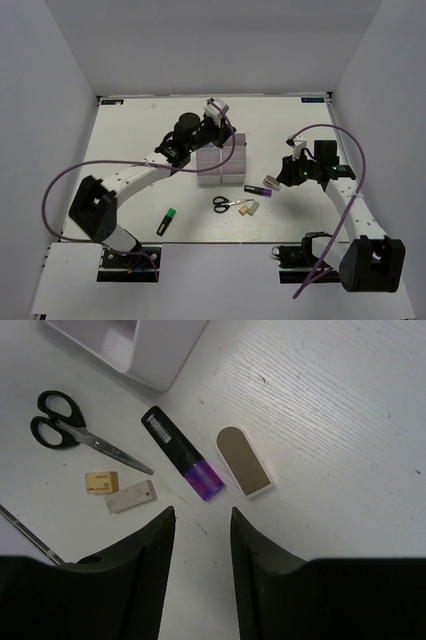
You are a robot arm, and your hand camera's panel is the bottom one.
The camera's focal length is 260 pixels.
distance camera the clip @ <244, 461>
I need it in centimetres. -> approx. 21.4 cm
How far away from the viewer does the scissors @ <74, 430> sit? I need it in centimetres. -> approx. 28.9 cm
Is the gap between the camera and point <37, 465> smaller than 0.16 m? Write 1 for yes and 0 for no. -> 0
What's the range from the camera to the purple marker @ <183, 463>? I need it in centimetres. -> approx. 24.8 cm
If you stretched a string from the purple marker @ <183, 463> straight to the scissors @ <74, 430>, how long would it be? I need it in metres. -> approx. 0.139 m
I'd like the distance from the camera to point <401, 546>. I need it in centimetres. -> approx. 22.1 cm
